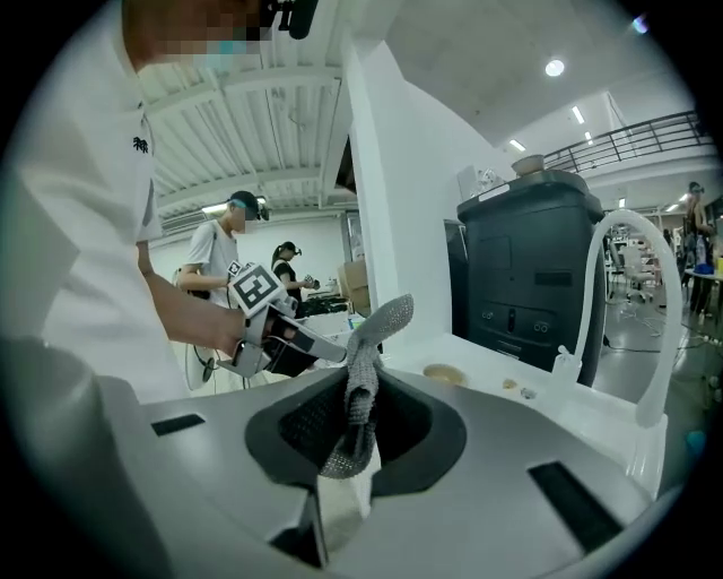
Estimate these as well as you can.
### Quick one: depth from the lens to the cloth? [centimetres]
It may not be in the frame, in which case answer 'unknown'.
about 8.6 centimeters

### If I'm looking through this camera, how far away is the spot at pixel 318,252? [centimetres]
about 338.8 centimeters

